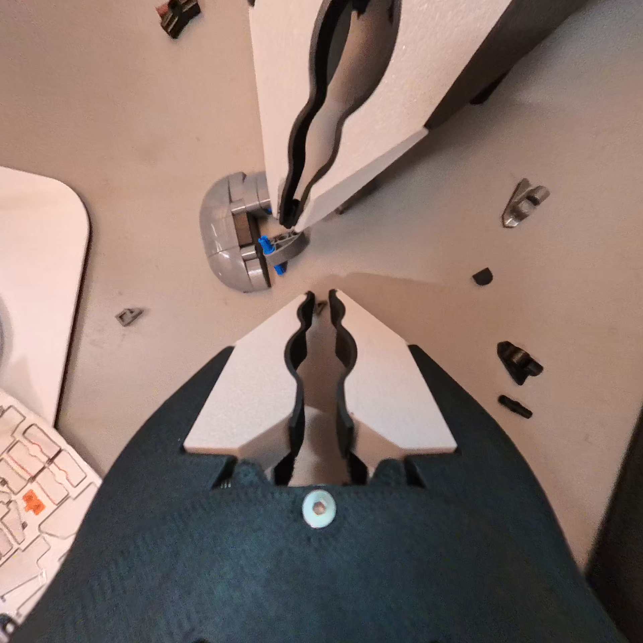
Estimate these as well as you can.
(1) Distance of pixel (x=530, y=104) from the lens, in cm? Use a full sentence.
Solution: In this image, the depth of pixel (x=530, y=104) is roughly 13.8 centimeters.
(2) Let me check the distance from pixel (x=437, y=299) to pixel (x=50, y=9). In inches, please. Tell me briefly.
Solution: Straight-line distance, pixel (x=437, y=299) to pixel (x=50, y=9): 11.3 inches.
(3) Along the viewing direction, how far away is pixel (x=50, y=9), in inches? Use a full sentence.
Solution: Pixel (x=50, y=9) lies at roughly 6.4 inches from the camera.
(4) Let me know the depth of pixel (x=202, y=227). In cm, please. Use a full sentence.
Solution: The distance between the lens and pixel (x=202, y=227) is 15.3 centimeters.
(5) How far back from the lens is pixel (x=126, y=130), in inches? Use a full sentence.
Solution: Pixel (x=126, y=130) has a depth from the camera of 6.4 inches.
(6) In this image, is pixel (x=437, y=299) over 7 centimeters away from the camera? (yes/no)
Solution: yes
